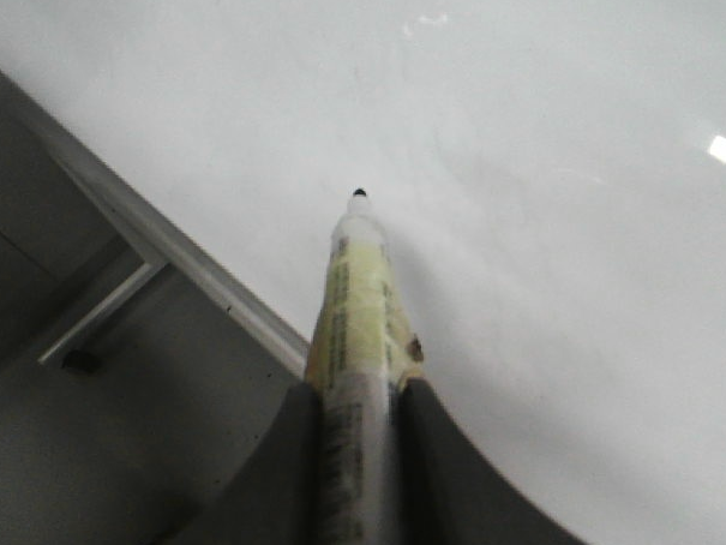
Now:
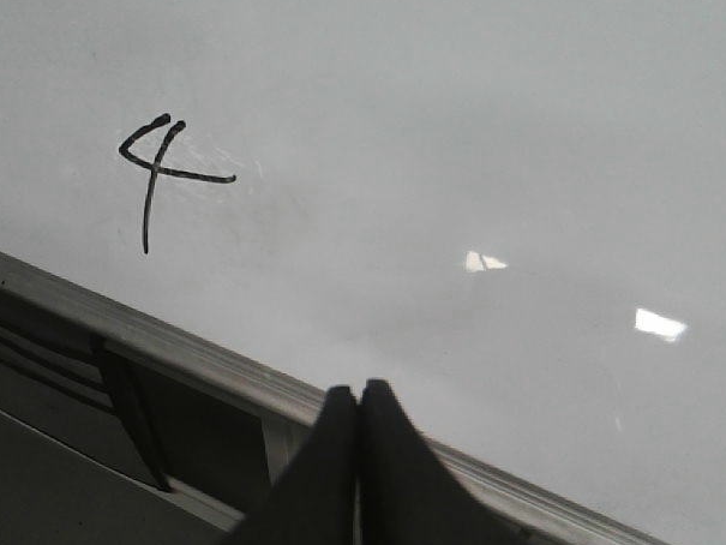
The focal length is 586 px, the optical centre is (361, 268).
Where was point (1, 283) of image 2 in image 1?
[229, 312]
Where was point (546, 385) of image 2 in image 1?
out of view
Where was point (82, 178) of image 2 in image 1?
[323, 227]
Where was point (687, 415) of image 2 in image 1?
out of view
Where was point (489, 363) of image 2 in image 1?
out of view
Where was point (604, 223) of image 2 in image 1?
out of view
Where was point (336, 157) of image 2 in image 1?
[687, 318]
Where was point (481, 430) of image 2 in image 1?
out of view
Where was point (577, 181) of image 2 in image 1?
out of view
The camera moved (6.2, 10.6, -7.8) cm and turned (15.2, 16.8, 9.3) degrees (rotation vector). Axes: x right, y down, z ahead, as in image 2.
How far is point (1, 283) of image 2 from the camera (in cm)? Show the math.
In image 1: (229, 312)
Lens distortion: small
Corrected for the turn = (229, 312) rotated by (-15.2, -16.8, -9.3) degrees = (38, 534)
Shift in y = 534 − 283 = 251 px
Pixels from centre = 534 − 268 = 266 px
Depth = (focal length × move down − pixels from centre × move ahead) ÷ shift = (586 × 10.6 − 266 × (-7.8)) ÷ 251 = (6211.6 − (-2074.8)) ÷ 251 = 8286.4 ÷ 251 = 33.0 cm
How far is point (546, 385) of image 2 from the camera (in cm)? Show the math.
In image 1: out of view, so can't triangulate
Estimated depth ≈ 25.7 cm
